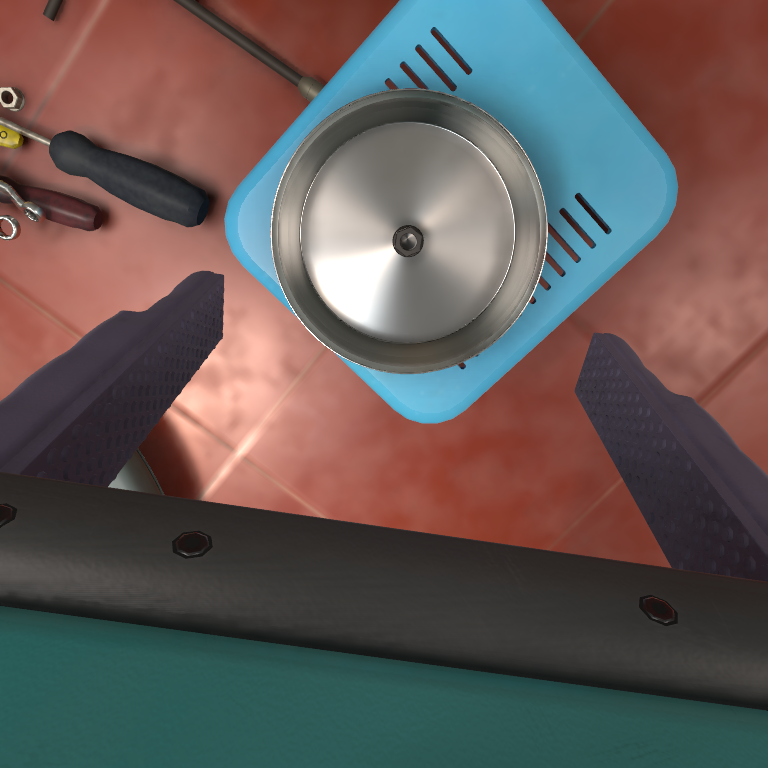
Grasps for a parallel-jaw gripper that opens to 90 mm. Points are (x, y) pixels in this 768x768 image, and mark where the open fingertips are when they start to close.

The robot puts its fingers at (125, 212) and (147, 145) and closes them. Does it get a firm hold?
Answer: Yes

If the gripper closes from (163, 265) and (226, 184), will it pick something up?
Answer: No

